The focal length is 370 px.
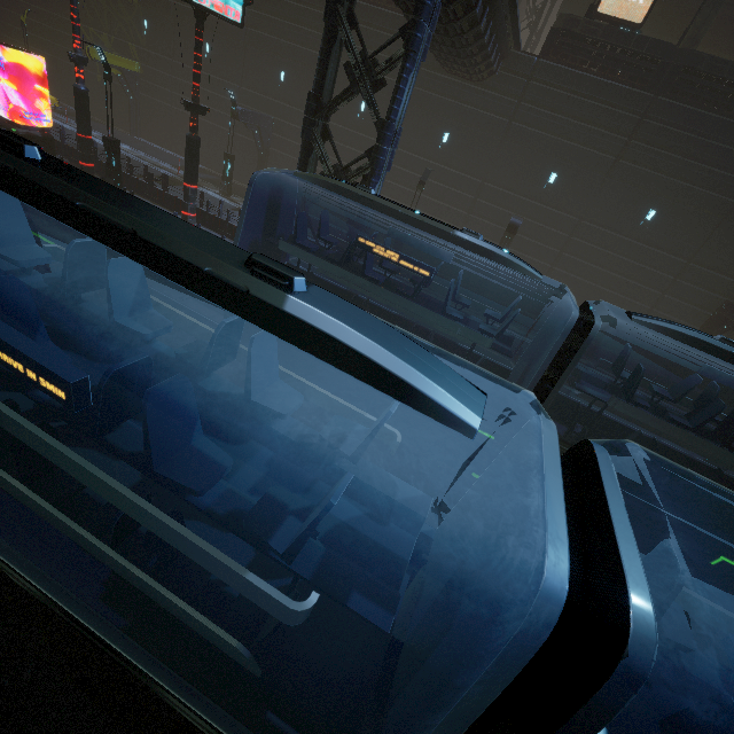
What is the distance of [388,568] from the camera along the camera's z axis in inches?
134

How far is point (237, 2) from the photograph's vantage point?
12.9m

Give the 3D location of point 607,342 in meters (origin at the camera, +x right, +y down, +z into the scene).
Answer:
(15.10, -1.55, 23.06)

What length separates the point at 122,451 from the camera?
3.33 metres

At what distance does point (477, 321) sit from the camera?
952cm

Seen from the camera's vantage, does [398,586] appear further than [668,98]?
No

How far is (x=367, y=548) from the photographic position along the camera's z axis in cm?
349

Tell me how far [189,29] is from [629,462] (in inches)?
1390

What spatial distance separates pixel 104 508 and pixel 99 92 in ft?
130

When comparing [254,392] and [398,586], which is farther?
[254,392]

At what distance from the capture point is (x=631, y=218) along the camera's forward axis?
794 inches

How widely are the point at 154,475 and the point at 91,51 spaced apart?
1362 inches

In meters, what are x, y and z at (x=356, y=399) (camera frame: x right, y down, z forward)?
(-0.29, 0.88, 9.89)

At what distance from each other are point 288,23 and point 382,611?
101ft

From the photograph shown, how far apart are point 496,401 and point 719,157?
19042 mm

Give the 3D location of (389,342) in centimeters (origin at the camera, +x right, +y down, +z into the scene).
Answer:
(16, -17, 258)

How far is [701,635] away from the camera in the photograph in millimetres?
9055

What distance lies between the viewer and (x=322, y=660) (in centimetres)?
410

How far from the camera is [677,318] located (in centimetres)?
2114

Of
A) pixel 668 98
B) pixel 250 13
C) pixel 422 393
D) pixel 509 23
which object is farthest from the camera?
pixel 250 13

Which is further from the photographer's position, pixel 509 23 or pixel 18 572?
pixel 509 23

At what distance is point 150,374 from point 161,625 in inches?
110

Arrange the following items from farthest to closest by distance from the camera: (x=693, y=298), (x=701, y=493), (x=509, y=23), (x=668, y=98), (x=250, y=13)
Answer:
(x=250, y=13) → (x=693, y=298) → (x=668, y=98) → (x=509, y=23) → (x=701, y=493)
